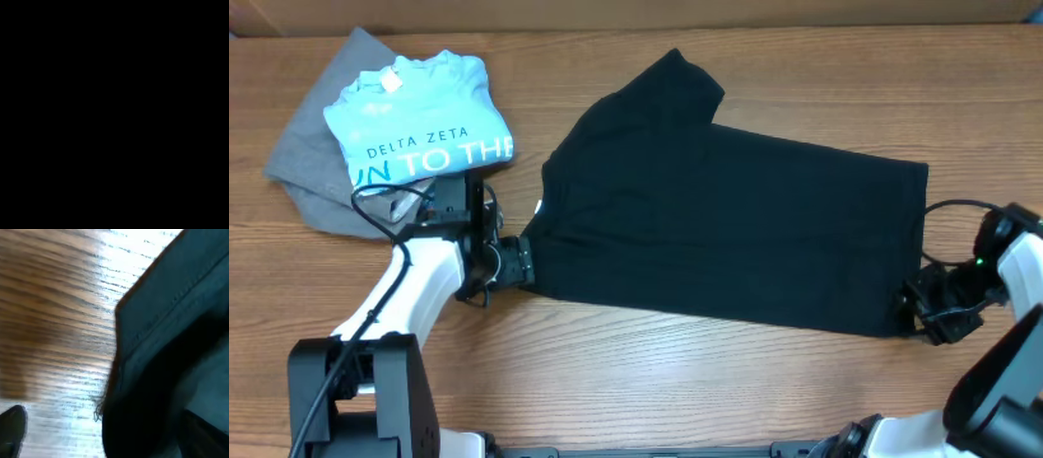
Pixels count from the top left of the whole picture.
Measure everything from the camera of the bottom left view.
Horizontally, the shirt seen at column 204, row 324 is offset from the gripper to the right.
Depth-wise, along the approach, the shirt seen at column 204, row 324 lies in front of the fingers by 3.2cm.
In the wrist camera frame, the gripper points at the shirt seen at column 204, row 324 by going up.
